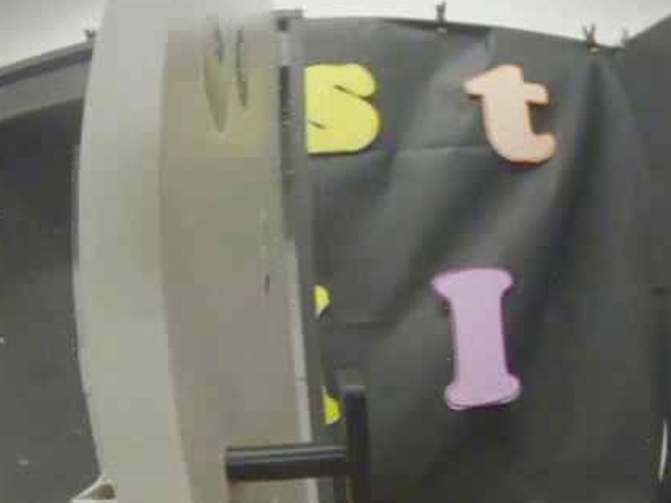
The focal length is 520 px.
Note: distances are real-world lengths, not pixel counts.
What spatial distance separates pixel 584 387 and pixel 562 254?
0.924 feet

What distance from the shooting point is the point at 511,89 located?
0.940 m

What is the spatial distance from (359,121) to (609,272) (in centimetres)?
55.1

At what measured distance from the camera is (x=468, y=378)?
81.5 cm

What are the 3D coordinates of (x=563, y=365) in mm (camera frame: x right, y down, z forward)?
(408, 214, 842)

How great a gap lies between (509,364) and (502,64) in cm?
67.9

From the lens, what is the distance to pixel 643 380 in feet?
2.760

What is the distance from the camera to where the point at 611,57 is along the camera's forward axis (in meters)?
1.012

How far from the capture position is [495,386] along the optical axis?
81.3cm

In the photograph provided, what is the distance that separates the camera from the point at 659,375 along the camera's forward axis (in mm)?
845

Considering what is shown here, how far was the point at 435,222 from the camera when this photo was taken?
87.3 cm

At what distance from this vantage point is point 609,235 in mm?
906

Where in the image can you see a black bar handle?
[354, 468]

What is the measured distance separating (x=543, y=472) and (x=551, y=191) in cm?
58.6

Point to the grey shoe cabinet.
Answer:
[13, 326]

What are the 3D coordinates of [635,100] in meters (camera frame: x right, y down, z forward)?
(0.630, -0.434, 0.976)
